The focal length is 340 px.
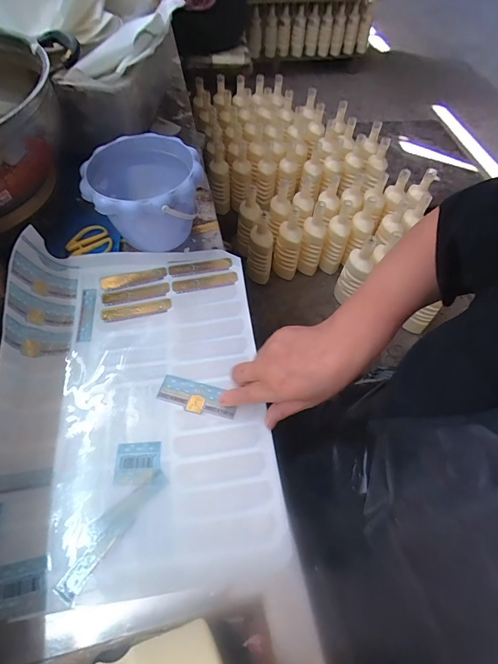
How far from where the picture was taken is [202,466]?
0.371 m

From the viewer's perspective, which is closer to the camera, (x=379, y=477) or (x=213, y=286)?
(x=379, y=477)

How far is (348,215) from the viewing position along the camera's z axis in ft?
3.655

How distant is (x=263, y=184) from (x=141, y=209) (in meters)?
0.997

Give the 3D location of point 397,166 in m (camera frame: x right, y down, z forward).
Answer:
(0.775, -0.865, 1.796)

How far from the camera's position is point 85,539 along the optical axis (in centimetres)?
33.9

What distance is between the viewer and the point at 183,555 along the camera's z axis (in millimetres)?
330

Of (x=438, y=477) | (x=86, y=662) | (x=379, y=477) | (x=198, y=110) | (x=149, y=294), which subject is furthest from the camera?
(x=198, y=110)

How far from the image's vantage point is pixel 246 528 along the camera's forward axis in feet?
1.120

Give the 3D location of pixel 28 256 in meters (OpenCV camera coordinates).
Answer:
(-0.283, -0.096, 0.441)

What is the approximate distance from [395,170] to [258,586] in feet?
6.437

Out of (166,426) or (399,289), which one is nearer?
(399,289)

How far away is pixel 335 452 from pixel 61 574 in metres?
0.290

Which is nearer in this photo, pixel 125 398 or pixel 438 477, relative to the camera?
pixel 438 477

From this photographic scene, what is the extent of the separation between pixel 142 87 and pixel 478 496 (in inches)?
29.88

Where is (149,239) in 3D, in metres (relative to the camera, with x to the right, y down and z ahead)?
(-0.147, -0.137, 0.510)

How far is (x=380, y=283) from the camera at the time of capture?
0.353 m

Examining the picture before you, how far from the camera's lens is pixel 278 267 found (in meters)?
1.199

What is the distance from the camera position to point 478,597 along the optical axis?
0.192 m

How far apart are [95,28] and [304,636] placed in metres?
0.830

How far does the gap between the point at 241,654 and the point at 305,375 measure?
0.229 m

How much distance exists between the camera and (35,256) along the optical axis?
1.490 ft

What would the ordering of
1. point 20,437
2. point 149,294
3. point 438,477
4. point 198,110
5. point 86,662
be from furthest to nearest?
point 198,110 → point 149,294 → point 20,437 → point 86,662 → point 438,477
